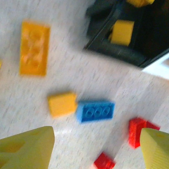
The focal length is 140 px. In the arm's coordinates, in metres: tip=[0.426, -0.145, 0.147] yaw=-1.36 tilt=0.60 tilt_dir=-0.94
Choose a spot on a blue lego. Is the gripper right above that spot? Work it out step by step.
Blue lego: pixel (95, 111)
Where the gripper would land: (50, 89)
Gap right in the image ≈ 0.065 m
Gap up in the image ≈ -0.041 m
Image right, in the arm's axes = (cos(yaw), sin(yaw)) = (cos(-1.36), sin(-1.36)) = (0.209, -0.978)
Image up, in the arm's axes = (-sin(yaw), cos(yaw)) = (0.978, 0.209)
Move = gap right × image right + gap up × image up = 0.065 × (0.209, -0.978) + (-0.041) × (0.978, 0.209) = (-0.027, -0.072) m
New position = tip + move = (0.426, -0.145) + (-0.027, -0.072) = (0.399, -0.217) m
Distance to move = √((-0.027)² + (-0.072)²) = 0.077 m
Lined up (within 0.02 m)? 0.077 ≥ 0.02, so no
